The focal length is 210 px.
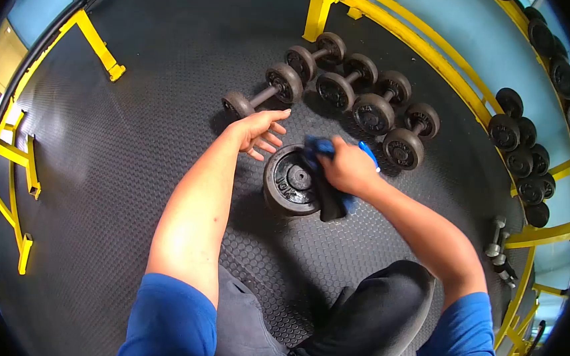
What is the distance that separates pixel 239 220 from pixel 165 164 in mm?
308

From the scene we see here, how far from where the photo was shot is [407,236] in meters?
0.257

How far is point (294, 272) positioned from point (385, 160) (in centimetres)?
47.7

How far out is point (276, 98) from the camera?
66.8cm

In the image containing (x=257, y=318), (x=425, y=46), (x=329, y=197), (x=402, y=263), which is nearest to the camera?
(x=257, y=318)

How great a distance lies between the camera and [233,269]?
21.17 inches

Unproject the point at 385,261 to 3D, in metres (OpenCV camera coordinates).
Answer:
(0.334, 0.280, 0.585)

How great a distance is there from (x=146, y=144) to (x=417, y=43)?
1086 mm

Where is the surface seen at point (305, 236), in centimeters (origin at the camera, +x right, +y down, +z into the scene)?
(5.8, 16.9, 57.9)

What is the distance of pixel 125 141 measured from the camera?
588mm

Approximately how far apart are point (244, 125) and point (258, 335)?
33.8 centimetres

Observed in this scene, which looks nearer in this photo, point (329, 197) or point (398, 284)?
point (398, 284)

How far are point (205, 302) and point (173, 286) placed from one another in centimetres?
3.3

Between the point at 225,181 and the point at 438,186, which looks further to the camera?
the point at 438,186

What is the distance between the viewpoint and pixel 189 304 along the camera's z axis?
14.2cm

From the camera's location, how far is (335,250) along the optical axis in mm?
577

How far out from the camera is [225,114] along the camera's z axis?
64.9cm

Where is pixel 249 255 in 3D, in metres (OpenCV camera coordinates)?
(-0.099, 0.222, 0.550)

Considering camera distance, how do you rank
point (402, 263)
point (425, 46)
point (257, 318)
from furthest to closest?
point (425, 46), point (402, 263), point (257, 318)

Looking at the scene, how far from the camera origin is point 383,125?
1.933ft

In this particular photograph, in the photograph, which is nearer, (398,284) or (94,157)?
(398,284)

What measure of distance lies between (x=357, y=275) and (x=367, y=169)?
423mm

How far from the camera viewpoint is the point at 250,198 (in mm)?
592
